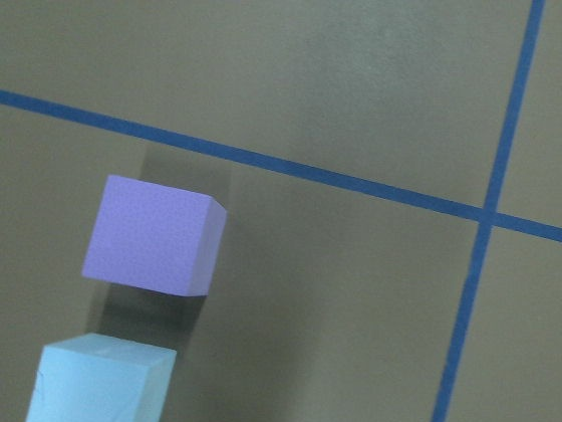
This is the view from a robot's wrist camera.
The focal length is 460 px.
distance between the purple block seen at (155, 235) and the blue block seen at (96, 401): 9.9 centimetres.
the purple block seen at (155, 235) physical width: 7.6 centimetres.
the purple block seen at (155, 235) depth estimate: 26.5 centimetres.
